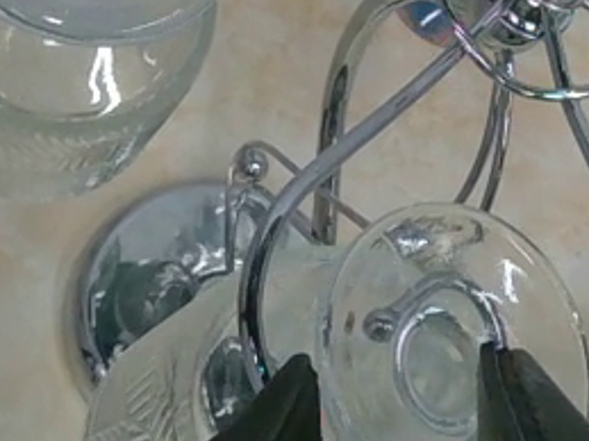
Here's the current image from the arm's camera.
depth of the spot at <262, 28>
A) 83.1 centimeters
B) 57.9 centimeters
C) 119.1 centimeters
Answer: B
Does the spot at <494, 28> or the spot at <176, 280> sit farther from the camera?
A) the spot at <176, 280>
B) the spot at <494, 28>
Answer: A
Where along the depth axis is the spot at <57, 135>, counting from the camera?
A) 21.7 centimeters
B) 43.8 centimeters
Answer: A
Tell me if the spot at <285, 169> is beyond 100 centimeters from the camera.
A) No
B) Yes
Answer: A
